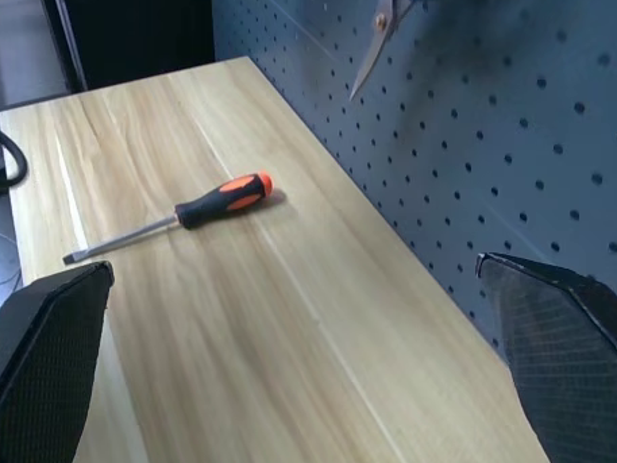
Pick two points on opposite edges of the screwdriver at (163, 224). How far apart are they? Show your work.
Real size ≈ 18.1 cm
Endpoints: (67, 264), (271, 180)
Size in pixels = √((271 - 67)² + (264 - 180)²) = 221 px
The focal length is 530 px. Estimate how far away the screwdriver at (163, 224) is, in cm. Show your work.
Depth = focal length × real size / size in pixels = 530 × 18.1 / 221 = 43.4 cm
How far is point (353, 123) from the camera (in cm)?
45.4
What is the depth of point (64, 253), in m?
0.436
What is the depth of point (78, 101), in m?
0.596
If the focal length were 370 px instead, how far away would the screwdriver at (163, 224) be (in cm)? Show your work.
Depth = focal length × real size / size in pixels = 370 × 18.1 / 221 = 30.3 cm
